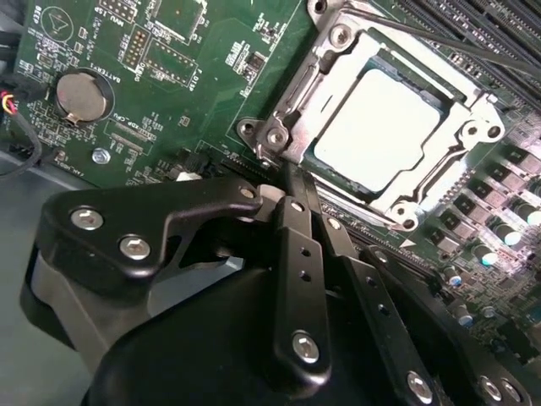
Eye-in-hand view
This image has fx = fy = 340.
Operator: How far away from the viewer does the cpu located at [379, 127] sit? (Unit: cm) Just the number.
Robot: 14.2
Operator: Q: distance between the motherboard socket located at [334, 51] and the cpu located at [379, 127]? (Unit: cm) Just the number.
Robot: 3.7
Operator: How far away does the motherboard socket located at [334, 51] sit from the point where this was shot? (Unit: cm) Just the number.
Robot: 13.1
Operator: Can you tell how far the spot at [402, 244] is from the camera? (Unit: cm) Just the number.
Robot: 18.0
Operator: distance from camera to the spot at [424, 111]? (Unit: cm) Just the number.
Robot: 13.9
